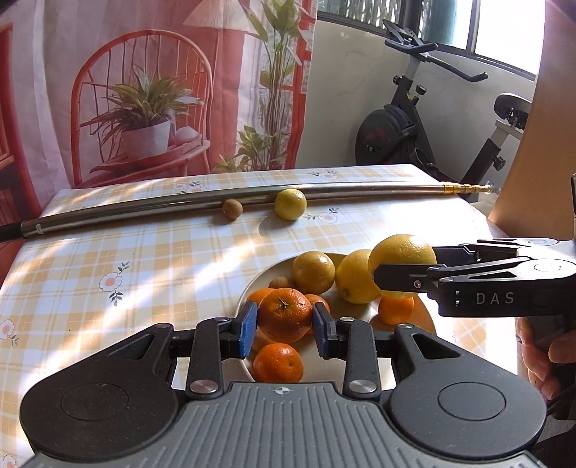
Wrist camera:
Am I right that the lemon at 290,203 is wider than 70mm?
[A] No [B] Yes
[A]
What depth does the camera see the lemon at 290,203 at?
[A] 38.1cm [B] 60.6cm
[A]
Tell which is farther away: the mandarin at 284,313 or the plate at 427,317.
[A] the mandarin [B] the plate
[B]
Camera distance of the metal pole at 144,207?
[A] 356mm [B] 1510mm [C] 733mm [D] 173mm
[A]
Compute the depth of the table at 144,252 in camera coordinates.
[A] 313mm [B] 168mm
[A]
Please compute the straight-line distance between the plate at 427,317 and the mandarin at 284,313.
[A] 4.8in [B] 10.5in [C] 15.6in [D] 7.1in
[D]
